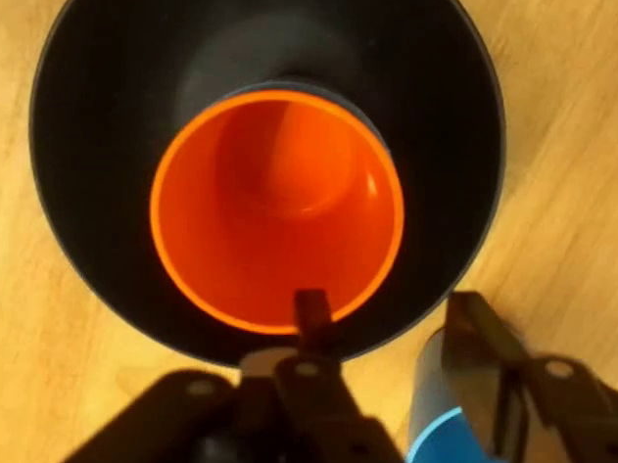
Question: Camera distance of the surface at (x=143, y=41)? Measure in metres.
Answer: That's 0.286 m.

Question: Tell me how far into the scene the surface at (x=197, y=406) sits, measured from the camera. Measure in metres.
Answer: That's 0.112 m.

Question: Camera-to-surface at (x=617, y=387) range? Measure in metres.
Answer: Somewhere near 0.356 m.

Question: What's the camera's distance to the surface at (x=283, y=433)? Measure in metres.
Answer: Maybe 0.115 m.

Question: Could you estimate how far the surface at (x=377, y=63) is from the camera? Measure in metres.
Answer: Approximately 0.299 m.

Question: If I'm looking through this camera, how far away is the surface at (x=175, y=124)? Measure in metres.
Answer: Somewhere near 0.319 m.

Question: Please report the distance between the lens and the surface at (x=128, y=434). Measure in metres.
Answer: Close to 0.104 m.

